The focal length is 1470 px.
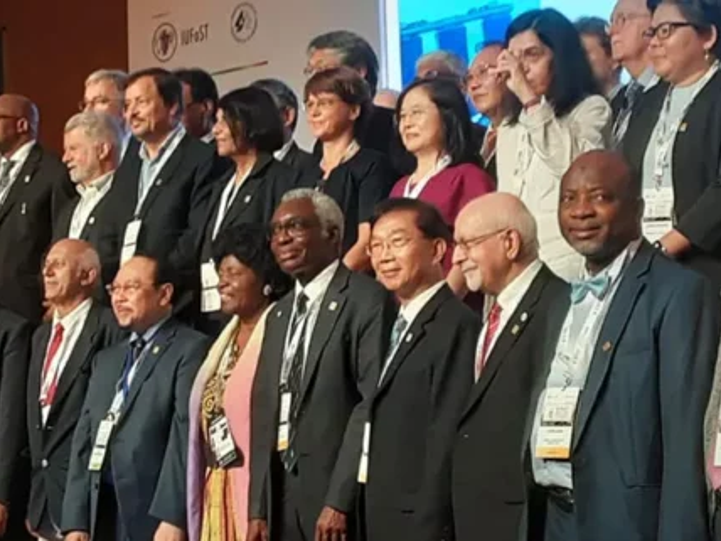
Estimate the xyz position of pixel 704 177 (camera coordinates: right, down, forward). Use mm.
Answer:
(828, -223, 3541)

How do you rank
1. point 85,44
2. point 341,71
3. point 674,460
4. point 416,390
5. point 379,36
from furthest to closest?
point 85,44, point 379,36, point 341,71, point 416,390, point 674,460

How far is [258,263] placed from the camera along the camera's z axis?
175 inches

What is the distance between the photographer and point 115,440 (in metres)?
4.63

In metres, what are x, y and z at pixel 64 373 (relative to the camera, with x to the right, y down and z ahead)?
(-1.00, 0.35, 4.96)

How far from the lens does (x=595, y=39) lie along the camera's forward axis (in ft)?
15.1

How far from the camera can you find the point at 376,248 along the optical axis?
12.9ft

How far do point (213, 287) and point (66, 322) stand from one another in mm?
661

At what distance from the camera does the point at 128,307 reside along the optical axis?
15.5 ft

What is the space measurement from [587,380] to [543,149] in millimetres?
921

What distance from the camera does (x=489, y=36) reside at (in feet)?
19.3

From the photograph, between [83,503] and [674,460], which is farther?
[83,503]

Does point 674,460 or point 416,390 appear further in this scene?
point 416,390

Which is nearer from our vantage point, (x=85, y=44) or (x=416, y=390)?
(x=416, y=390)

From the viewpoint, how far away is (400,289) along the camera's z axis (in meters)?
3.92

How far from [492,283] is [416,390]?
0.35 m

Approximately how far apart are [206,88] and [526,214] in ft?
7.19

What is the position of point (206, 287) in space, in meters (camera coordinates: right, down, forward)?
(-0.50, 0.05, 4.74)

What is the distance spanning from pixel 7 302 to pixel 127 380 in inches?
43.8

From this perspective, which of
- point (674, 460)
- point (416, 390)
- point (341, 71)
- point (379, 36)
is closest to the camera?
point (674, 460)

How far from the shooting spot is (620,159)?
3400 mm

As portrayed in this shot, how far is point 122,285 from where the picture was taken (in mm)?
4744

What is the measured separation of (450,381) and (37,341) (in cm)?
193
